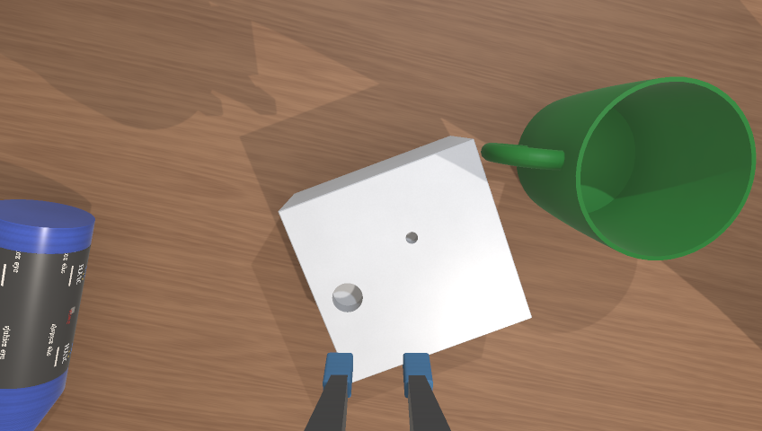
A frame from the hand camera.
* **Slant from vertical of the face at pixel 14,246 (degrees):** 83
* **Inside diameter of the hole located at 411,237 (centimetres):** 0.6
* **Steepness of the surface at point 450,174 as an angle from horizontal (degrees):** 0
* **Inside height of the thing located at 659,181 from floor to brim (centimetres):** 9.2
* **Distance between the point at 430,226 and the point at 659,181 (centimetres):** 14.5
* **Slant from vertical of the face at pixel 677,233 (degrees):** 1
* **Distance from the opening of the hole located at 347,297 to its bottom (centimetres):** 1.0
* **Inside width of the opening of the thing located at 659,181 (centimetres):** 8.0
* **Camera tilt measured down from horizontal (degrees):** 79
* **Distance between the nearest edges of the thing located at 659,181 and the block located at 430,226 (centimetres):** 0.5
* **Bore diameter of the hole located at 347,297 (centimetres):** 1.6
